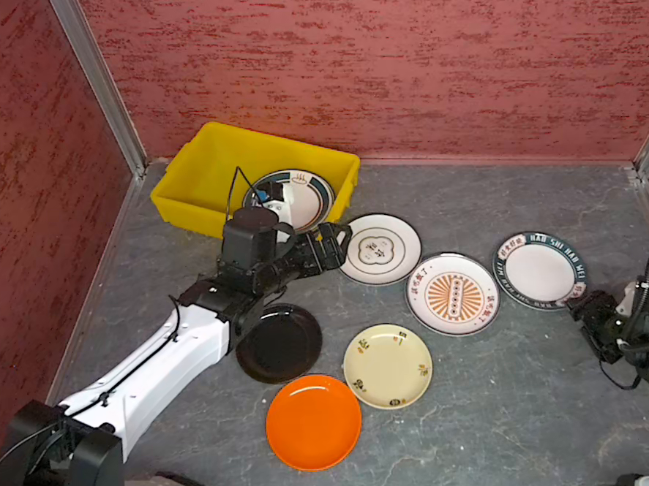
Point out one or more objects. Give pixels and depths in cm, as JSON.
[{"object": "orange sunburst plate", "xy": [449, 293], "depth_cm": 101.9}, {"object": "cream yellow plate", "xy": [386, 365], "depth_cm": 91.6}, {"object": "black plate", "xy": [279, 335], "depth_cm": 93.3}]
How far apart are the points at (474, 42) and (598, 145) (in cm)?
43.8
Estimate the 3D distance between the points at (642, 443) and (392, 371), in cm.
41.7
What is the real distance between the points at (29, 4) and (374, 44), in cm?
60.1
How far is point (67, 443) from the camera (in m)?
0.459
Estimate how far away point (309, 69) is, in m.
1.082
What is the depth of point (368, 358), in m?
0.919
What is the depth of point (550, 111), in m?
1.174
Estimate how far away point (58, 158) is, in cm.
96.6
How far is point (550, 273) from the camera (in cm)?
107.3
